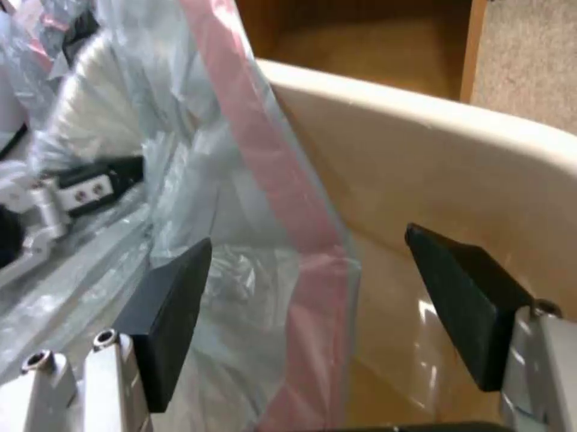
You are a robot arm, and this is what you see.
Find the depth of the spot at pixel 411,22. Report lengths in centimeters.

roughly 51.4 cm

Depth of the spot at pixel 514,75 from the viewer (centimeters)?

roughly 49.4 cm

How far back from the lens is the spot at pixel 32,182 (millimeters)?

roughly 160 mm

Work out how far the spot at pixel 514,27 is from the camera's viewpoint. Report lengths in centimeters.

roughly 52.9 cm

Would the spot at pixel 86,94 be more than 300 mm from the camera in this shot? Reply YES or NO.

NO

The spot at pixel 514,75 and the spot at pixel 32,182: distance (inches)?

roughly 25.5 in

